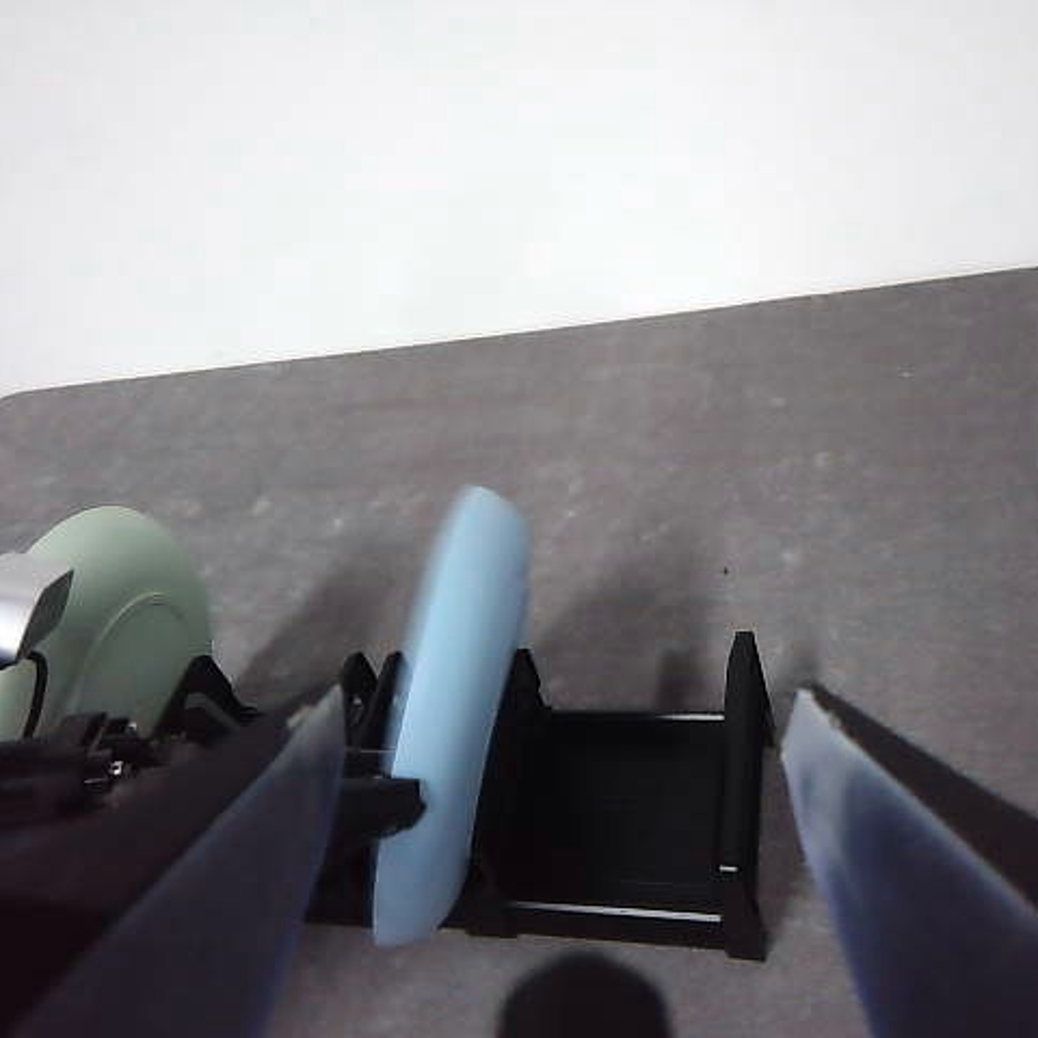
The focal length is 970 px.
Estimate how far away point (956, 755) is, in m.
0.465
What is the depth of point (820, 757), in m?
0.116
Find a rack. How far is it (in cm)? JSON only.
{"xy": [636, 809], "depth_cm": 48.2}
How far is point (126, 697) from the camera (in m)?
0.480
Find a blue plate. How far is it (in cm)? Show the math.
Pixel: (448, 693)
Endpoints: (391, 944), (497, 496)
Apparent size = √((497 - 391)² + (944 - 496)²) = 460 px
Real size ≈ 17.9 cm
Distance from the camera = focal length · real size / apparent size = 970 · 17.9 / 460 = 37.7 cm
